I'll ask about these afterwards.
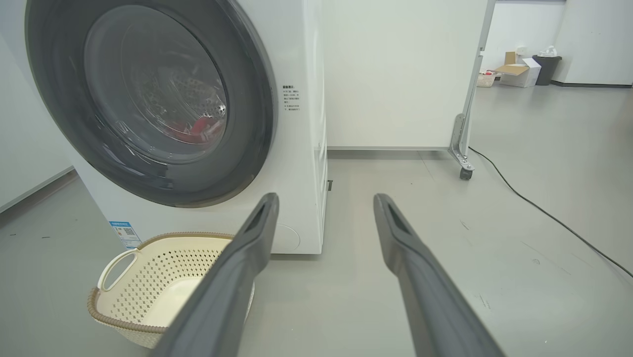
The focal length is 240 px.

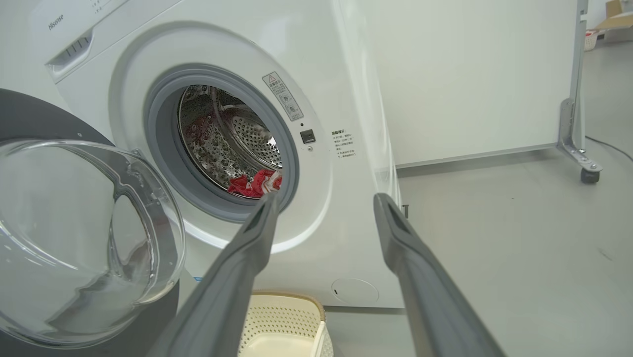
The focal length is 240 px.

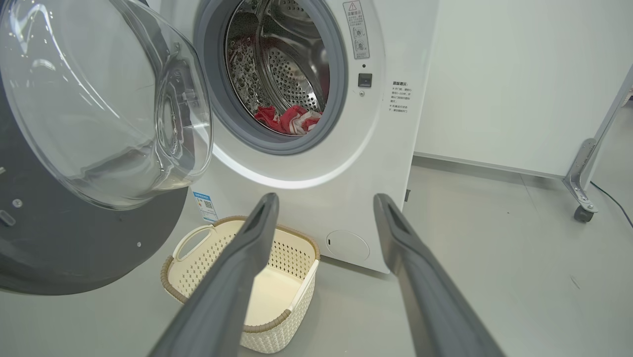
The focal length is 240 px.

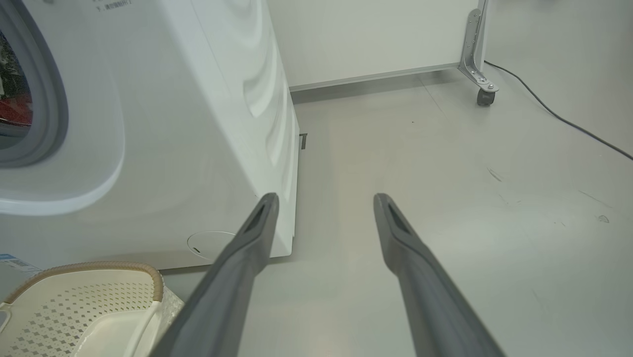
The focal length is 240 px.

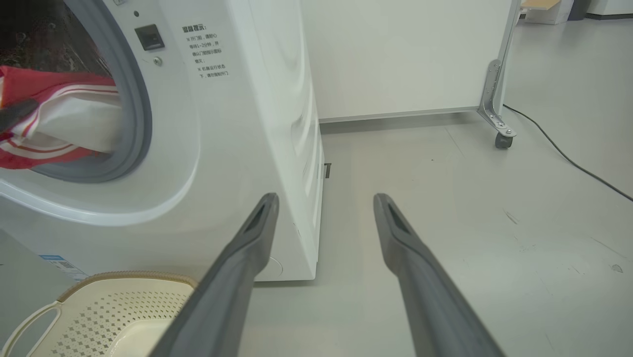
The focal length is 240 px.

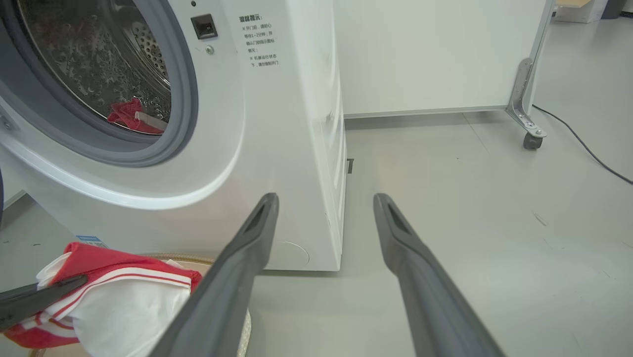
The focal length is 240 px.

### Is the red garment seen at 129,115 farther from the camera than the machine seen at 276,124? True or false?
true

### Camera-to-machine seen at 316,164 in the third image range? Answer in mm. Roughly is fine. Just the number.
486

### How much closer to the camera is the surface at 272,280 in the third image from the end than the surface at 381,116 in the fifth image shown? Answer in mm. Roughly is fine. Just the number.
453

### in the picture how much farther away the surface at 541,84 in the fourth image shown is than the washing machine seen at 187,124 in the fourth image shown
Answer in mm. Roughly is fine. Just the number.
508

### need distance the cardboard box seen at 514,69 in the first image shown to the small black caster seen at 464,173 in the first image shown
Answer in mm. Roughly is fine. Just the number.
2138

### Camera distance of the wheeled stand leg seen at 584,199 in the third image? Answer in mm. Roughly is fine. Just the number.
741

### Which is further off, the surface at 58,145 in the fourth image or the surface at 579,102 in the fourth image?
surface at 579,102 in the fourth image

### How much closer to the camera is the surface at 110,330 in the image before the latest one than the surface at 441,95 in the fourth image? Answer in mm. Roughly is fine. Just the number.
349

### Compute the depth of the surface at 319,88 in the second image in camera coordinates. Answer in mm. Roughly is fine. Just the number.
321

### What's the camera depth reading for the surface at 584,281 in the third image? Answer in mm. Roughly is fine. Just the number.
557

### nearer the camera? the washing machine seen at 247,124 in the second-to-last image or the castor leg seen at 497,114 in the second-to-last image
washing machine

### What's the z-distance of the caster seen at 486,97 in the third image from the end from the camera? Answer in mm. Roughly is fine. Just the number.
683

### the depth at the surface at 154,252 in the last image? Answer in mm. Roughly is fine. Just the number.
487

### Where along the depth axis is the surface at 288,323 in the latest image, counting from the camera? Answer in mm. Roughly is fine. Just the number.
424

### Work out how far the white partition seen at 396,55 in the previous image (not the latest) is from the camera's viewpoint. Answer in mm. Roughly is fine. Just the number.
725

